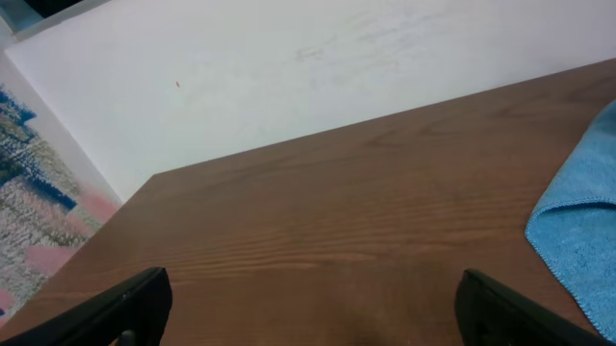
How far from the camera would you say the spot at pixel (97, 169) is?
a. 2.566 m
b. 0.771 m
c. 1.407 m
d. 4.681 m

b

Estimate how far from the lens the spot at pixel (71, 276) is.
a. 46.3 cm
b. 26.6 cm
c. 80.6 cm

a

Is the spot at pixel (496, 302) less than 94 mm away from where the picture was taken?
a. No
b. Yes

b

